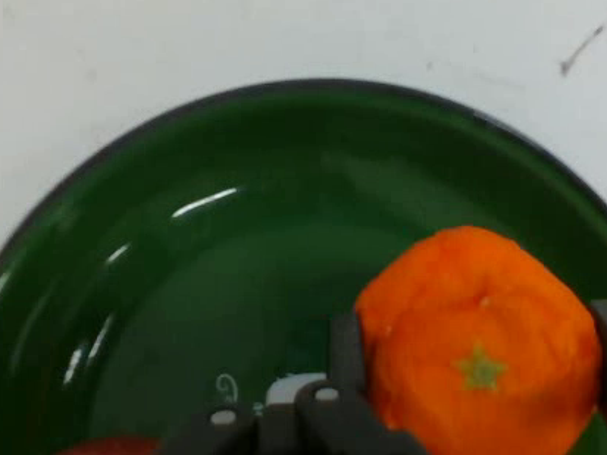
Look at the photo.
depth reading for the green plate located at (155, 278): 30 centimeters
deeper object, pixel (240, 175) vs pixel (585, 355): pixel (240, 175)
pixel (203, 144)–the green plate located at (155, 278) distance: 5 centimeters
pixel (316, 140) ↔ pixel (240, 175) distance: 3 centimeters
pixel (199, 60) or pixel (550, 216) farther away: pixel (199, 60)
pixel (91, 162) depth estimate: 28 centimeters
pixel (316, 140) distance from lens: 29 centimeters
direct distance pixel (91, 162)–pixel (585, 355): 17 centimeters
